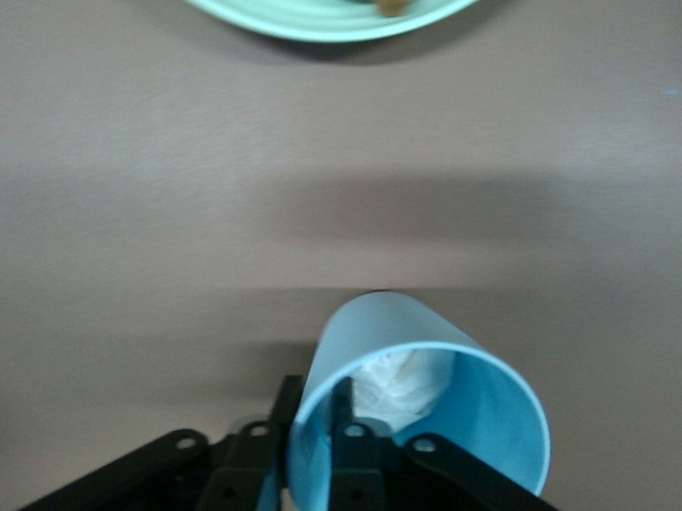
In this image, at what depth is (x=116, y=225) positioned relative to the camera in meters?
0.186

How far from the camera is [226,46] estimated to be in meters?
0.172

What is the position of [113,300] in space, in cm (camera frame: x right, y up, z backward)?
(-10.8, -1.9, -19.3)

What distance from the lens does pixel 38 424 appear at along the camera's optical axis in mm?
204

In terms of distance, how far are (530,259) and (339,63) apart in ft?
0.401

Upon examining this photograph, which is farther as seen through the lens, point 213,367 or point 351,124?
point 213,367

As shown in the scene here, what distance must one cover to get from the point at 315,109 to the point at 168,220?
8.2 centimetres

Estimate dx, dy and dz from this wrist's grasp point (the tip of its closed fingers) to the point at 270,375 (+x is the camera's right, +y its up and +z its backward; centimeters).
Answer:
(-2.6, 0.6, -3.6)

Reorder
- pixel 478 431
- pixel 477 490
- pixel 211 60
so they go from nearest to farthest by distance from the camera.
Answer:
1. pixel 477 490
2. pixel 478 431
3. pixel 211 60

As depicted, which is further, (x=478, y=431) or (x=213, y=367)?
(x=213, y=367)

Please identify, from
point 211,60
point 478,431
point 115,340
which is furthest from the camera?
point 115,340

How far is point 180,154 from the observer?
7.10 inches

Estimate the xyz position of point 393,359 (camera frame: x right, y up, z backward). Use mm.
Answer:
(21, -41, -173)

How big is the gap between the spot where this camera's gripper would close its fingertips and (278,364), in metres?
0.043

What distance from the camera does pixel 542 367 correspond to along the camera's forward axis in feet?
0.660

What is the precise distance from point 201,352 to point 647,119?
0.749 feet

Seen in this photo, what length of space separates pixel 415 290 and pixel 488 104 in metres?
0.088

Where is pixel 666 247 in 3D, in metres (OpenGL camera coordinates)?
(0.150, 0.006, -0.190)

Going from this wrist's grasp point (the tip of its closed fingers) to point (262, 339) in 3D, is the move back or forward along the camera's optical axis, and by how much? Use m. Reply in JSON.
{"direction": "forward", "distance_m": 0.033}

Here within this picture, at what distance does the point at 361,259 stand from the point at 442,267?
0.038 meters

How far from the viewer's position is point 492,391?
14.4cm

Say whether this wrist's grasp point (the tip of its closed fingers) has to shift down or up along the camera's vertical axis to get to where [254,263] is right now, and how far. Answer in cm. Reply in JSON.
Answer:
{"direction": "up", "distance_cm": 6.1}

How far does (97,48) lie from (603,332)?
262 millimetres

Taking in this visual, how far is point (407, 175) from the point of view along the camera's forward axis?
0.183 m

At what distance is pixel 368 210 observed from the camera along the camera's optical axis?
186 mm

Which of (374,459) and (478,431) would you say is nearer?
(374,459)

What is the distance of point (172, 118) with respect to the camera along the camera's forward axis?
177 millimetres
